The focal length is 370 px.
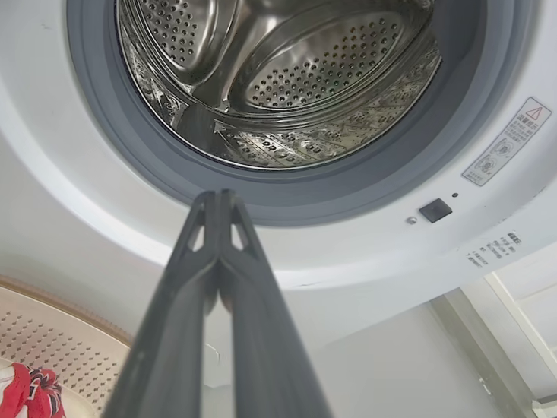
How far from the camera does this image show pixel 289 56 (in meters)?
0.684

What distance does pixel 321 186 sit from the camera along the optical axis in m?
0.404

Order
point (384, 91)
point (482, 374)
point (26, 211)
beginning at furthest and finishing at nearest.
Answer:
point (482, 374) → point (384, 91) → point (26, 211)

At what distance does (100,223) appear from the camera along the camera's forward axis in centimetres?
38.8

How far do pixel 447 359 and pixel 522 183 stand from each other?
1.237 meters

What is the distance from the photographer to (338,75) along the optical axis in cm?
71.6

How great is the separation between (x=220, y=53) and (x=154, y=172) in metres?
0.403

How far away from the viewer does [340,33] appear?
65.8 cm

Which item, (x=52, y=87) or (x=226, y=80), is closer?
(x=52, y=87)

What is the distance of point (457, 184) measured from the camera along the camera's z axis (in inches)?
14.48

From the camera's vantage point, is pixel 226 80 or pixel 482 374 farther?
pixel 482 374

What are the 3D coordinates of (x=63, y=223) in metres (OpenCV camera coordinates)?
(-0.232, 0.017, 0.379)

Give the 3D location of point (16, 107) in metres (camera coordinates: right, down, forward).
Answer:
(-0.242, -0.093, 0.310)

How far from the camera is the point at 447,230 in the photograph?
399 mm

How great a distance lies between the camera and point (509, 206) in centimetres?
36.6

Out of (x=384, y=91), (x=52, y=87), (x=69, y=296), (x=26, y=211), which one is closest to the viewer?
(x=52, y=87)

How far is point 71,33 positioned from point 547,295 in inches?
77.62

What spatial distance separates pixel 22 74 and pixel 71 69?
0.152 feet

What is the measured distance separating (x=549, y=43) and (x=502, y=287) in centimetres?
173.2

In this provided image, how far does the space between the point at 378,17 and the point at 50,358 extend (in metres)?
0.708

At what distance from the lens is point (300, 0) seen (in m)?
0.611

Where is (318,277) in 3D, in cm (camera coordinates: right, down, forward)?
(4.3, 7.7, 44.0)
